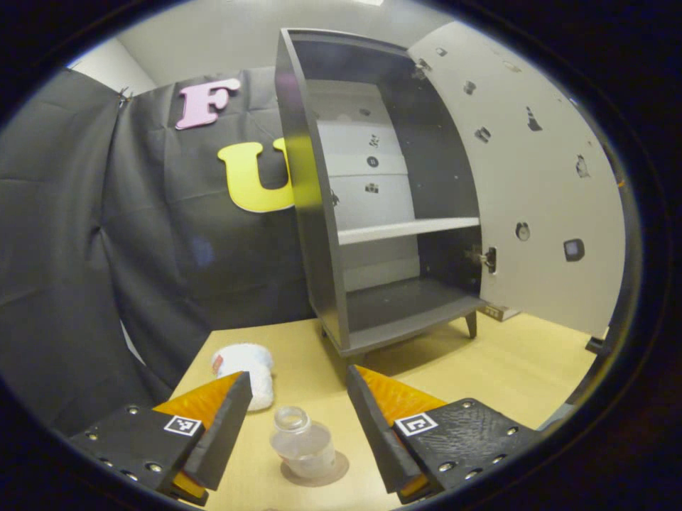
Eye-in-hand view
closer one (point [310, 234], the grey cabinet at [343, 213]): Point [310, 234].
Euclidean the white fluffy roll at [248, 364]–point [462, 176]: 26.6 in.
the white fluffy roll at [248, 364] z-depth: 14.5 in.
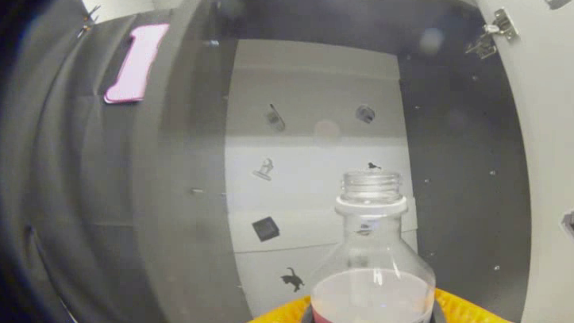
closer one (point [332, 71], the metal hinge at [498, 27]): The metal hinge at [498, 27].
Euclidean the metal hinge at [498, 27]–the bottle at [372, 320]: 16.0 in.
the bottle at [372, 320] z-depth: 3.2 in.
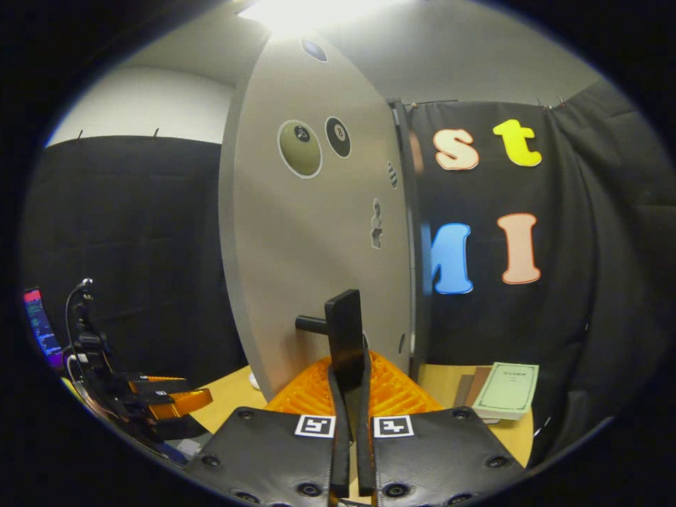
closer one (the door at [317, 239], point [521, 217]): The door at [317, 239].
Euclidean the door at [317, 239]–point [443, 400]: 30.8 in.
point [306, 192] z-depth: 5.3 in.
